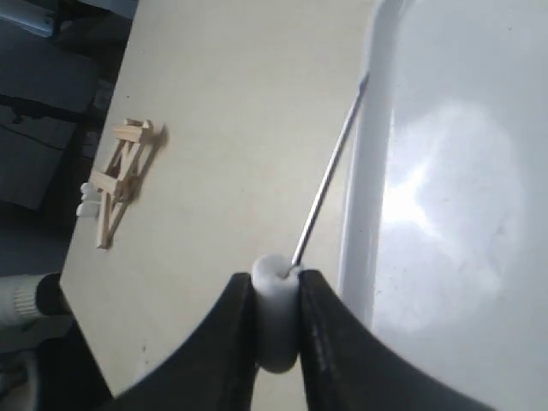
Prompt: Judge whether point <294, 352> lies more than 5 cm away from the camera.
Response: Yes

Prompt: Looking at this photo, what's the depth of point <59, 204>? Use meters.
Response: Approx. 1.833 m

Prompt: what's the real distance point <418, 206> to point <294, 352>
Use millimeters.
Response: Approx. 129 mm

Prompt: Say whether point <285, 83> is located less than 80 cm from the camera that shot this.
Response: Yes

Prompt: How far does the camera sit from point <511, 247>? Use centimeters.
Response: Approx. 17.3 cm

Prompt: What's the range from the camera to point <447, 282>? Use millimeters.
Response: Approx. 192 mm

